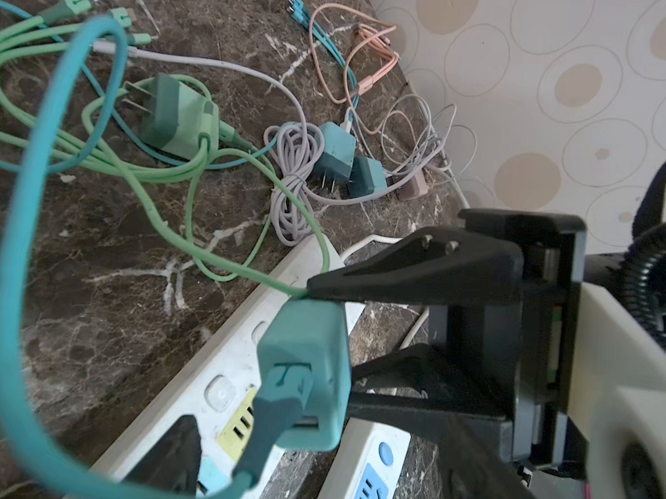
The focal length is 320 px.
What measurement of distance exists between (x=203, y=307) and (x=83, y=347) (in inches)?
2.70

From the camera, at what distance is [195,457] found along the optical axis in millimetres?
87

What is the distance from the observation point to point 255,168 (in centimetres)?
28.1

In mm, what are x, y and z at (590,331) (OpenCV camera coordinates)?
(93, 28, 121)

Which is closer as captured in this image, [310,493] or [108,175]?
[108,175]

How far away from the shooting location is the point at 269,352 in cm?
10.3

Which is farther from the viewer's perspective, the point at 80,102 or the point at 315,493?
the point at 315,493

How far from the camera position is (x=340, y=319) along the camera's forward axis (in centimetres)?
12.1

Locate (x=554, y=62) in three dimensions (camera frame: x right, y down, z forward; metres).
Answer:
(0.347, -0.275, 0.522)

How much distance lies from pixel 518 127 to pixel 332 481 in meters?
0.596

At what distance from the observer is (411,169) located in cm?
45.1

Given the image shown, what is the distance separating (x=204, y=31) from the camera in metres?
0.276

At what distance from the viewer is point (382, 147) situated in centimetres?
44.8

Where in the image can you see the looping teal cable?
(4,268)

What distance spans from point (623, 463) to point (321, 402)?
8.1cm

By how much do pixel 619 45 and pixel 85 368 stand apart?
2.321ft

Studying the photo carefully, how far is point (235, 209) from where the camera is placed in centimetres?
25.6

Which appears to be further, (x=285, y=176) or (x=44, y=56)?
(x=285, y=176)
